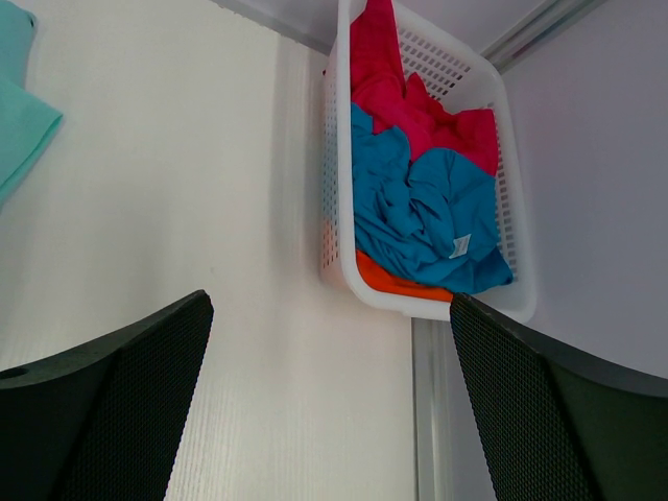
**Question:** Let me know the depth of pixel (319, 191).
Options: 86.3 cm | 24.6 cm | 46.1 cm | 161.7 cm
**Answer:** 46.1 cm

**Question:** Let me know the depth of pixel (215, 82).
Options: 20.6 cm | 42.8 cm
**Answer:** 42.8 cm

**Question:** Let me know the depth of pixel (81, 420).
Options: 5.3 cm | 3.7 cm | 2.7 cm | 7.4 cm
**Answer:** 7.4 cm

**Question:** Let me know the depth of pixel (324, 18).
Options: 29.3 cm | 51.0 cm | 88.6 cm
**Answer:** 51.0 cm

